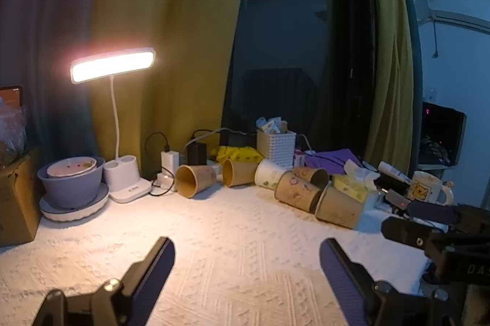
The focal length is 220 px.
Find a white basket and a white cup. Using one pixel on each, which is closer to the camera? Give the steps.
White basket: at (278, 147), depth: about 66.6 cm
White cup: at (268, 173), depth: about 53.5 cm
Comparison: 53.5 < 66.6
Closer to the camera: white cup
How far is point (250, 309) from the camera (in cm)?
23.4
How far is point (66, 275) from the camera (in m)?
0.219
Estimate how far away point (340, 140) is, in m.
1.220
